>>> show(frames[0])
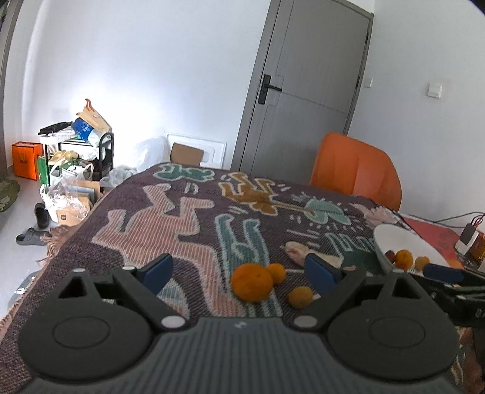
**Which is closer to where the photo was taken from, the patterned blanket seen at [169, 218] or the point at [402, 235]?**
the patterned blanket seen at [169, 218]

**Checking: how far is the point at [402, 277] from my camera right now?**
0.076 m

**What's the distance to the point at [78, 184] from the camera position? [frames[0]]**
1.035 m

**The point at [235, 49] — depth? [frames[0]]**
1.364 m

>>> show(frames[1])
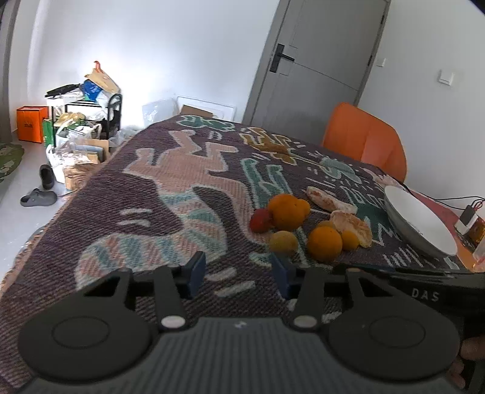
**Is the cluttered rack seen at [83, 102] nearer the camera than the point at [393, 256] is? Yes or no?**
no

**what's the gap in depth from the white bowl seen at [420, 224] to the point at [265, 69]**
1.084 m

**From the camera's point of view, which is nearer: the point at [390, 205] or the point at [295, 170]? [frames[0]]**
the point at [390, 205]

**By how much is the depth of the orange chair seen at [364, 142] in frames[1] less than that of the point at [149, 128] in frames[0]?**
0.747 m

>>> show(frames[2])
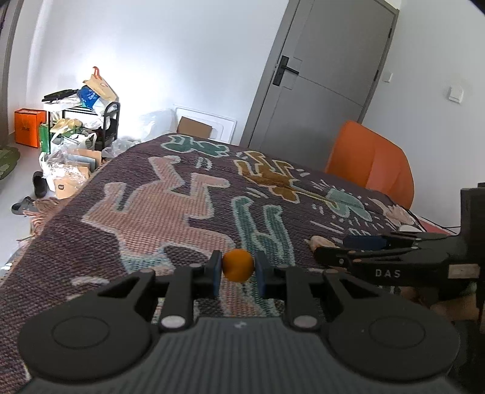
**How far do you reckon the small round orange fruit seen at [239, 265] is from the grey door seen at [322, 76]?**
1.709 m

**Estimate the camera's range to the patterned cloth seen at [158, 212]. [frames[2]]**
0.231 m

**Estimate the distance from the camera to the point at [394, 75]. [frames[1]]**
1.135 m

